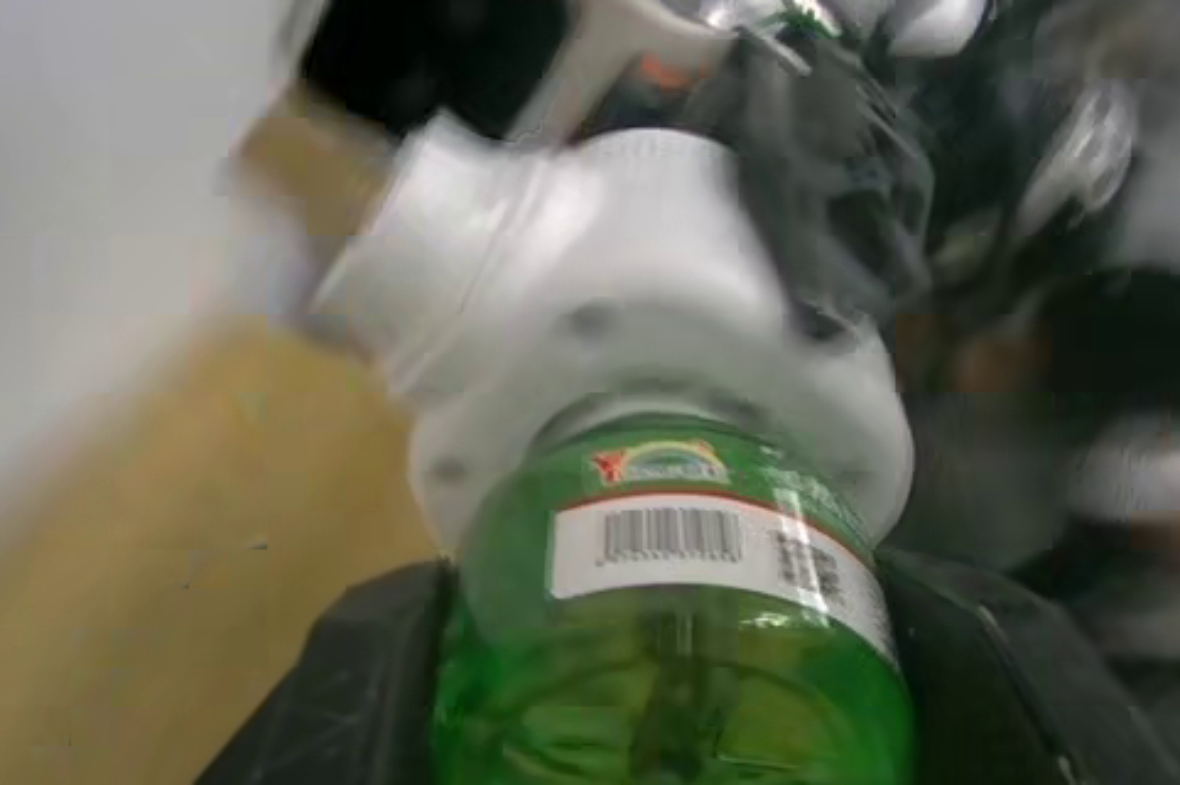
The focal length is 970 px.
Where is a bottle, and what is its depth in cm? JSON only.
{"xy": [666, 685], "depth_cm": 8.0}
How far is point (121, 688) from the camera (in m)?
0.35
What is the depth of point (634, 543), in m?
0.08
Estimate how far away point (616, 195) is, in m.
0.11
